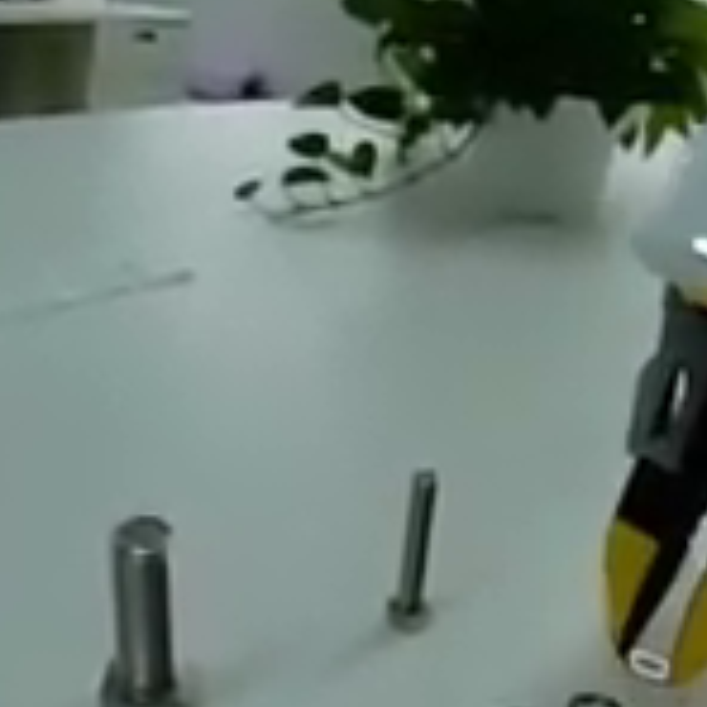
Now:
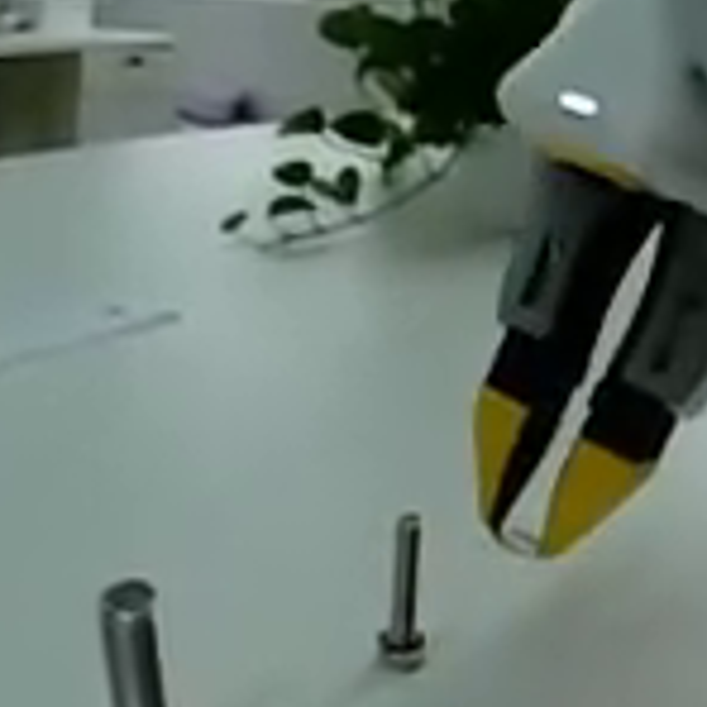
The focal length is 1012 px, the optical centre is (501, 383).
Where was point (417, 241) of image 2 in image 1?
[431, 217]
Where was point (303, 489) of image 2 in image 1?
[312, 449]
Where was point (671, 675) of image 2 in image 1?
hidden
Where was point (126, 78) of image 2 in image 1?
[138, 52]
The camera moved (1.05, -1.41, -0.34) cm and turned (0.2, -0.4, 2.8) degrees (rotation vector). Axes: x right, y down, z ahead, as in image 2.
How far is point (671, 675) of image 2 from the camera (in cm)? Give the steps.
Match in image 1: hidden, so can't triangulate
Depth ≈ 38.2 cm
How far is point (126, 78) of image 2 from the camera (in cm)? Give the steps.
Match in image 1: (138, 52)
Lens distortion: too large to triangulate
Depth ≈ 282.5 cm
